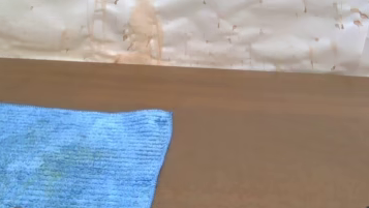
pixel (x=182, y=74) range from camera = 588 millimeters
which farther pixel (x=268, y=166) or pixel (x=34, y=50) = pixel (x=34, y=50)
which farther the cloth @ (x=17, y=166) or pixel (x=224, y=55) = pixel (x=224, y=55)
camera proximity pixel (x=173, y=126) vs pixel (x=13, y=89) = pixel (x=173, y=126)
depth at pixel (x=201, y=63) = 618 millimeters
